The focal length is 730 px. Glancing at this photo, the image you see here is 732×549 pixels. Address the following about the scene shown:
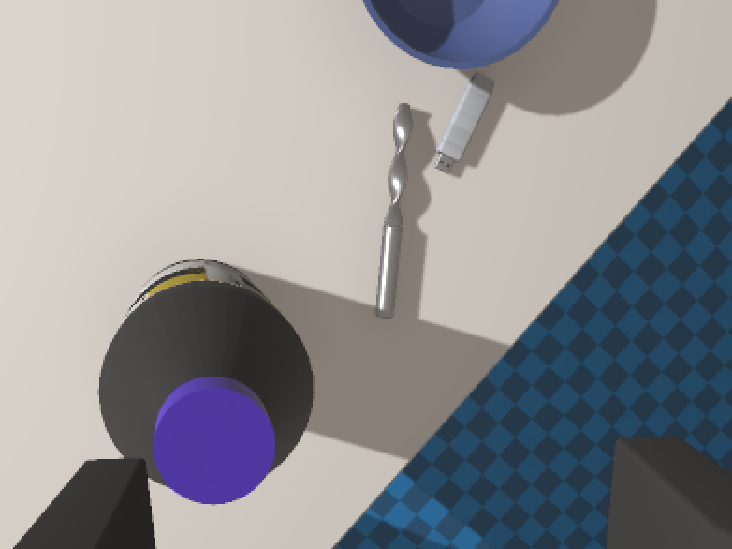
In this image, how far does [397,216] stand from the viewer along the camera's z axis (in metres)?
0.357

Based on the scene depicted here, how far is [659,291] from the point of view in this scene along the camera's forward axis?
1262mm

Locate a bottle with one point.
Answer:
(206, 415)

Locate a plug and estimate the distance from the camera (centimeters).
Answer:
[463, 122], 36.1 centimeters

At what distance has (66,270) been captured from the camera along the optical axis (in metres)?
0.327

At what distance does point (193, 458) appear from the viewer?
171 millimetres

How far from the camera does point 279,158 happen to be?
0.347m

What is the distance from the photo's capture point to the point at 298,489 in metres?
0.363
